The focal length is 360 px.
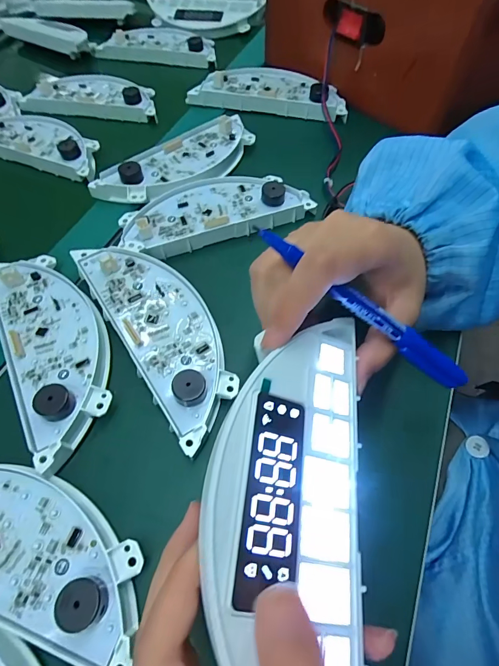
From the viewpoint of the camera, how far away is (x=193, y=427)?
22.5 cm

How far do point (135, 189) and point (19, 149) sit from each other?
181 mm

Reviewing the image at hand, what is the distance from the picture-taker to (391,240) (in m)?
0.18

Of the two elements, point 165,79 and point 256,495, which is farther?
point 165,79

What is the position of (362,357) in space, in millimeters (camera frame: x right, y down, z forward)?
(58, 13, 189)

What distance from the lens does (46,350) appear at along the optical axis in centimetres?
25.4

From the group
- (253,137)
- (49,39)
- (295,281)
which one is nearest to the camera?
(295,281)

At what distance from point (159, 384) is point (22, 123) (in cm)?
40.1

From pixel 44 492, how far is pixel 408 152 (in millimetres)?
324

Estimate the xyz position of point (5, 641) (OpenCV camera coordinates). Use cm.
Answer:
(-11.7, 14.7, 17.4)

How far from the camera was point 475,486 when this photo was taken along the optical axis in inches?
13.03

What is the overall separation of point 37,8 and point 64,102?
1.080 ft

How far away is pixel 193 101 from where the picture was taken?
43.7 centimetres

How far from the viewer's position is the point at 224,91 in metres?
0.43

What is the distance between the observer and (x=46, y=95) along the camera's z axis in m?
0.47

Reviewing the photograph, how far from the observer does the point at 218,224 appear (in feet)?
1.03

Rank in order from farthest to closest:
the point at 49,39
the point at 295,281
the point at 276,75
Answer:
the point at 49,39
the point at 276,75
the point at 295,281

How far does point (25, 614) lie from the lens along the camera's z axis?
17.9 centimetres

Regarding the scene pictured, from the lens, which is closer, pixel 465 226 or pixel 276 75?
pixel 465 226

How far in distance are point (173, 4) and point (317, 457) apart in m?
0.73

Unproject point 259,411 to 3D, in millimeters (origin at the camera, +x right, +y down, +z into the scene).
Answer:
(4, 32, 150)

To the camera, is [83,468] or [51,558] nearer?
[51,558]

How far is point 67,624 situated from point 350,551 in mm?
135
